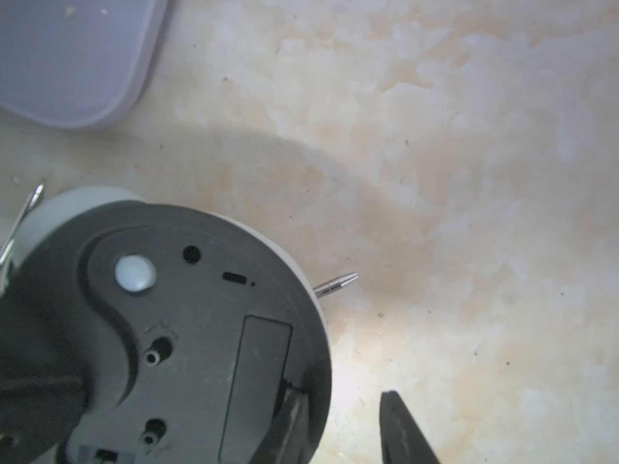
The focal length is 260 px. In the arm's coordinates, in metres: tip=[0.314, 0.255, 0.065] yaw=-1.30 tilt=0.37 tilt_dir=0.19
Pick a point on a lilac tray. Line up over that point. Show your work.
Lilac tray: pixel (63, 55)
Going straight down, the gripper lands at: (343, 332)
Offset right in the image ≈ -0.135 m
Offset up in the image ≈ 0.132 m
Image right, in the arm's axes = (cos(yaw), sin(yaw)) = (cos(-1.30), sin(-1.30)) = (0.267, -0.964)
Image up, in the arm's axes = (-sin(yaw), cos(yaw)) = (0.964, 0.267)
Move = offset right × image right + offset up × image up = -0.135 × (0.267, -0.964) + 0.132 × (0.964, 0.267) = (0.091, 0.165) m
New position = tip + move = (0.314, 0.255) + (0.091, 0.165) = (0.405, 0.420) m
Length of the move = √(0.091² + 0.165²) = 0.188 m
Lined up before moving (within 0.02 m)? 0.188 ≥ 0.02, so no
